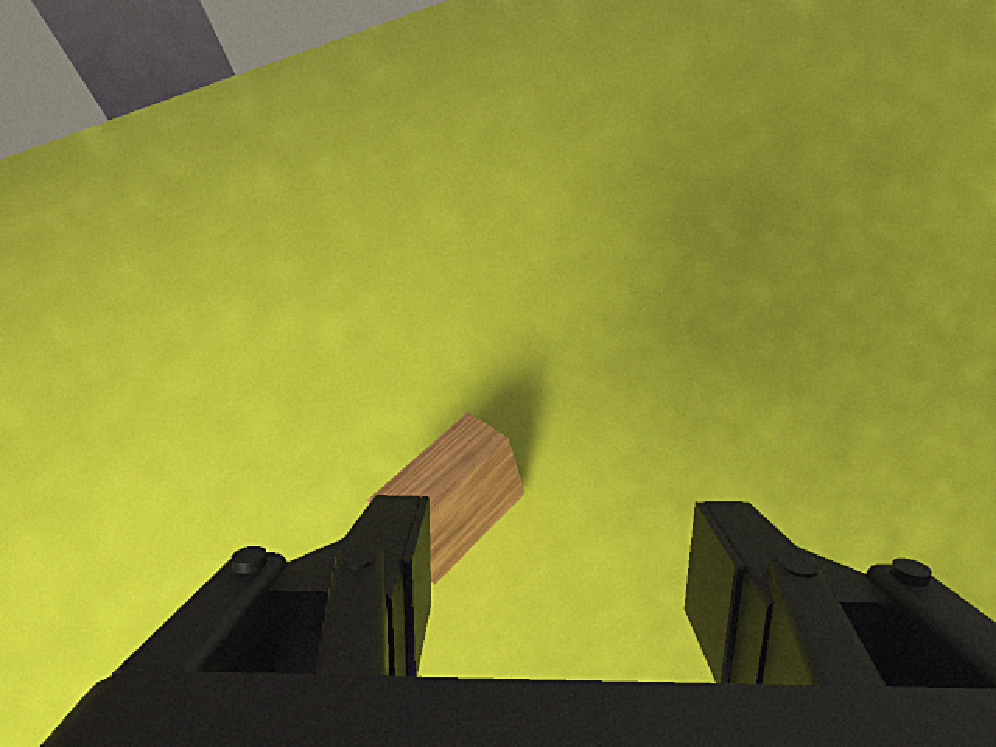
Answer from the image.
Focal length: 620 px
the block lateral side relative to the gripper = left
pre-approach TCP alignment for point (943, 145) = 25.4cm right / 9.6cm up
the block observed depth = 22.6cm
